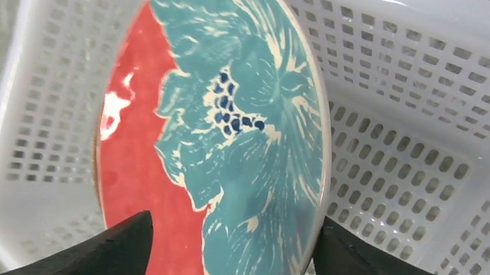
Measured left/right from the fingertips, the white lattice plastic bin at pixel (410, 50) sits 8.3 centimetres right.
Moving straight along its axis, the tool tip reaches the level of the white lattice plastic bin after 6.3 centimetres.
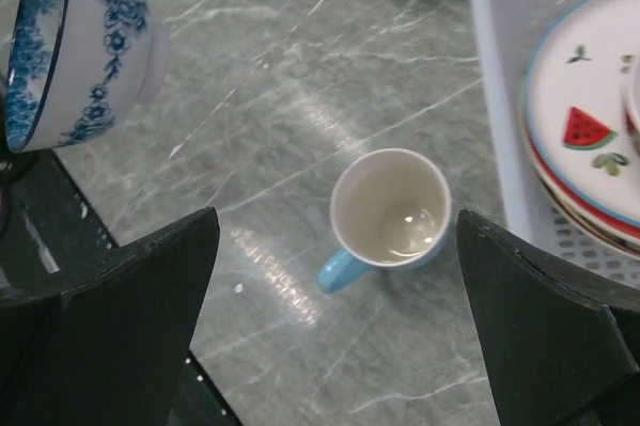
Measured left/right from the fingertips, the mug at pixel (390, 203) sits 4.0 centimetres right.
Moving straight along its axis, the tool tip reaches the level of the mug at pixel (390, 203) after 13.1 centimetres.
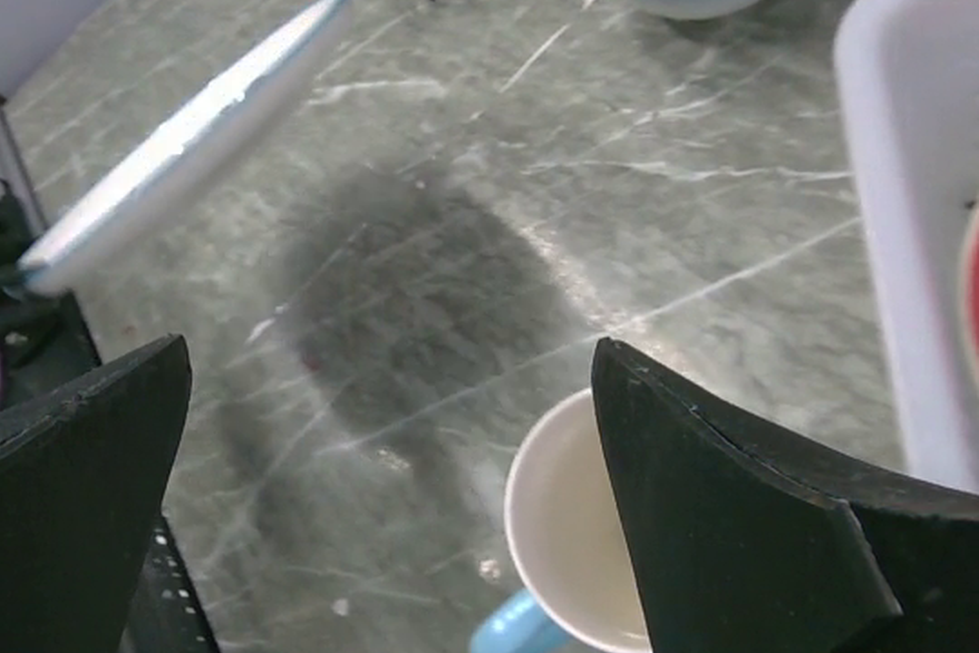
Measured left/right from the fingertips, the light blue mug sits 6.0 centimetres right.
Moving straight along its axis, the tool tip reaches the level of the white plastic bin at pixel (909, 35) after 14.1 centimetres.
